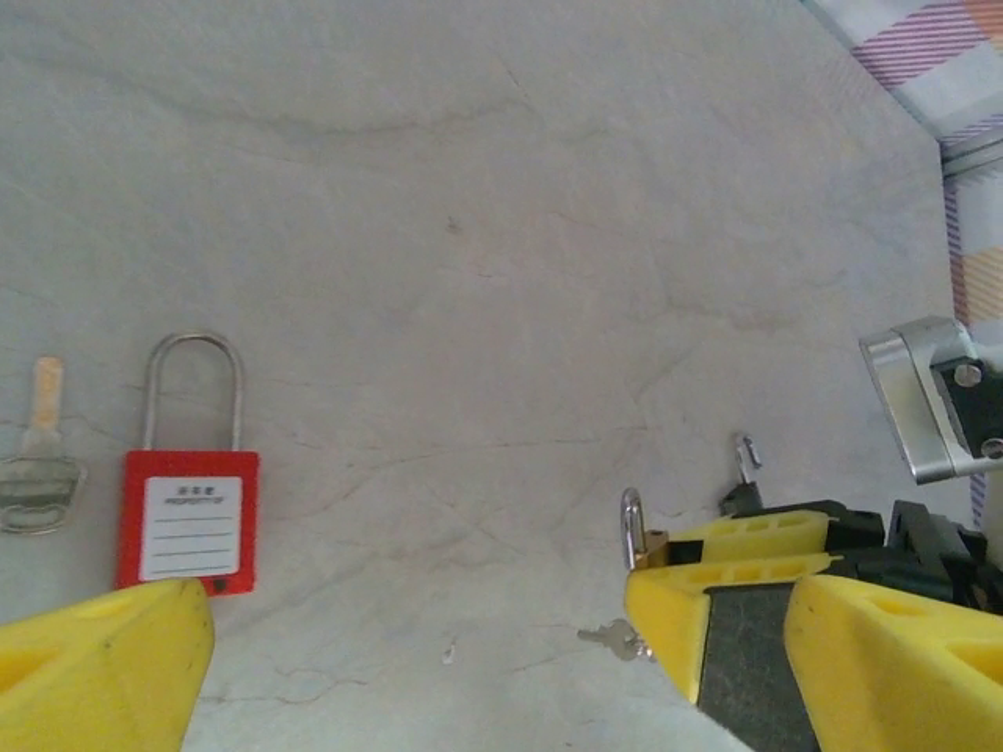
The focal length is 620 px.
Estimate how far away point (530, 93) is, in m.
0.330
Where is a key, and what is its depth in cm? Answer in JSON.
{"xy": [39, 455], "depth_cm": 18.4}
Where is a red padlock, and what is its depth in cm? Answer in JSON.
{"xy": [184, 525], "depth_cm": 18.6}
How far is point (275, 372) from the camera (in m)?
0.229
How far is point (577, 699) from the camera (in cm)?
28.7
